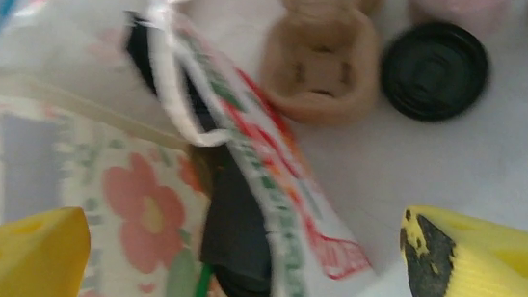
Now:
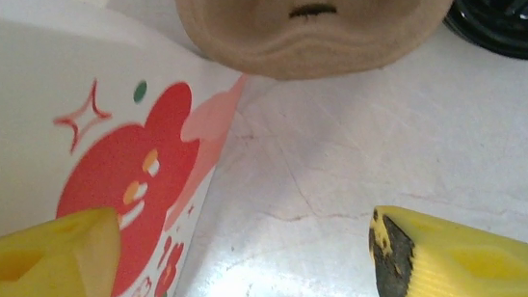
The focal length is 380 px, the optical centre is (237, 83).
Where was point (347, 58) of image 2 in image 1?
[328, 104]
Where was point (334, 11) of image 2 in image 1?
[333, 93]
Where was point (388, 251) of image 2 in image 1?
on the gripper
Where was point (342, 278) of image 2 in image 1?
hidden
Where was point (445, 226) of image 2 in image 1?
on the gripper
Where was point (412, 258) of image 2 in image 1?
on the gripper
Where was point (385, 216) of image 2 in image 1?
on the gripper
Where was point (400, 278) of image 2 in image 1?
on the gripper
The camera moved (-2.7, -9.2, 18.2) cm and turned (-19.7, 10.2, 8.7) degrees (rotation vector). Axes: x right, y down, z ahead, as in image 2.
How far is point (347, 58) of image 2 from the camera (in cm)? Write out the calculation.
Same point in image 1: (328, 104)
Lens distortion: small
Corrected for the turn = (328, 104) rotated by (19.7, -10.2, -8.7) degrees = (253, -38)
Parallax in y = -38 - 58 = -96 px
Pixels from centre = -38 - 83 = -121 px
Depth = (focal length · move down - pixels from centre · move ahead) / parallax = (380 · (-9.2) - (-121) · 18.2) / (-96) = (-3496 - (-2202.2)) / (-96) = -1293.8 / (-96) = 13.5 cm
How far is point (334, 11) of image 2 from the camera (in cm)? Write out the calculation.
Same point in image 1: (333, 93)
Lens distortion: small
Corrected for the turn = (333, 93) rotated by (19.7, -10.2, -8.7) degrees = (257, -50)
Parallax in x = 257 - 334 = -77 px
Pixels from centre = 257 - 237 = 20 px
Depth = (focal length · move right - pixels from centre · move ahead) / parallax = (380 · (-2.7) - 20 · 18.2) / (-77) = (-1026 - 364) / (-77) = -1390 / (-77) = 18.1 cm
